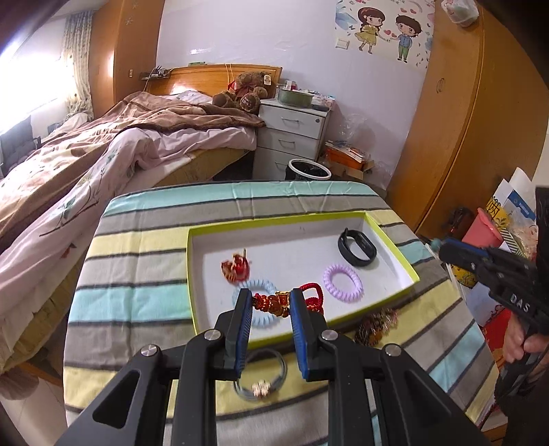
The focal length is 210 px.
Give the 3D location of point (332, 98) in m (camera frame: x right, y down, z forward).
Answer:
(0.419, -0.984, 1.188)

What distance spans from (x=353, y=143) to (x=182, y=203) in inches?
59.63

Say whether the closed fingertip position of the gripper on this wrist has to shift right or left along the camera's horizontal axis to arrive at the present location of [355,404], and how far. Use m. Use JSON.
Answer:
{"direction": "right", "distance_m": 0.025}

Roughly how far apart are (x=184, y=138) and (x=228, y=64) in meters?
1.120

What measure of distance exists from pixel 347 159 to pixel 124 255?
56.28 inches

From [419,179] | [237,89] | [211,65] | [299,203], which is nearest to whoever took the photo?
[299,203]

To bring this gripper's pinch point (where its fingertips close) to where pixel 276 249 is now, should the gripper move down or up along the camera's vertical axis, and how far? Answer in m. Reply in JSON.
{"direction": "up", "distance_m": 0.022}

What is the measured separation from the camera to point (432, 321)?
0.733 ft

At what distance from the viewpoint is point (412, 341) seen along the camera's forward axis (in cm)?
20.1

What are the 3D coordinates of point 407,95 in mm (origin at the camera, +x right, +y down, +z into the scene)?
(1000, -1072, 1037)

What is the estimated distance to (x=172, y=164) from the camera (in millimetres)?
711

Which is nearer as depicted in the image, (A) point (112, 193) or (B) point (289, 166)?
(A) point (112, 193)

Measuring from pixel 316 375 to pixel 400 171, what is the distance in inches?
63.72

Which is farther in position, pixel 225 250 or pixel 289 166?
pixel 289 166

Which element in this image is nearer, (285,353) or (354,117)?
(285,353)

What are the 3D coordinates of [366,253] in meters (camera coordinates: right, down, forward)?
(0.145, 0.021, 0.301)

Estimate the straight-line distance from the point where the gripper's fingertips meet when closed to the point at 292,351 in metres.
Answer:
0.098

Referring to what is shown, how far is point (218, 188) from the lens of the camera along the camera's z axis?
37.4 centimetres

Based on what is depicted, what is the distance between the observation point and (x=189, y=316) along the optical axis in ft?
0.650

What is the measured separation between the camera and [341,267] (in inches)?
10.52

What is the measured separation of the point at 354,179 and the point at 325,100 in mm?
609

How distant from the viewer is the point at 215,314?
20.4 cm

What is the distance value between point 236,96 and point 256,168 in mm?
531

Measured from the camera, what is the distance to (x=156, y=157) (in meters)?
0.658

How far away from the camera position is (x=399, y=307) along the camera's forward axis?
0.785 ft

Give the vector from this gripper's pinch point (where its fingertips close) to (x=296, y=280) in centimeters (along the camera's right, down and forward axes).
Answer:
(3.0, 1.4, 12.0)

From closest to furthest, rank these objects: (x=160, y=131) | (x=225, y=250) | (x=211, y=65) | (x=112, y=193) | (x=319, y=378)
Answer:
(x=319, y=378), (x=225, y=250), (x=112, y=193), (x=160, y=131), (x=211, y=65)
